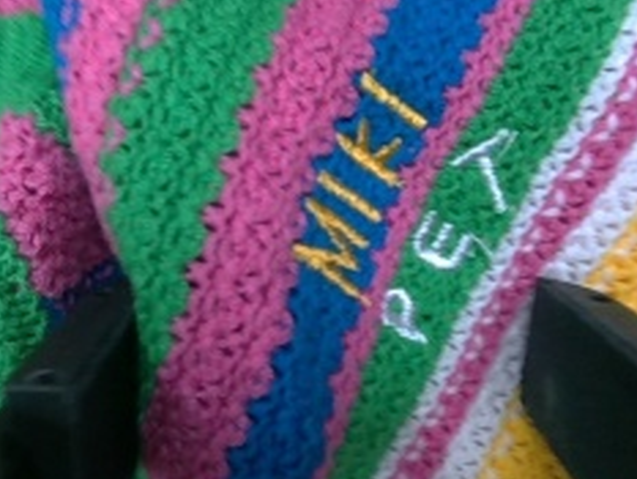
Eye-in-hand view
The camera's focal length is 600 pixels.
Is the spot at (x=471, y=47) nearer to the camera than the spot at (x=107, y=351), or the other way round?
spot at (x=107, y=351)
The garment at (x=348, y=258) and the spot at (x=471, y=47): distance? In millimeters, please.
36
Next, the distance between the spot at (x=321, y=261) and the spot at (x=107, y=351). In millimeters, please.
31
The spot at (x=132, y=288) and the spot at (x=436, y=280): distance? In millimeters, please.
44
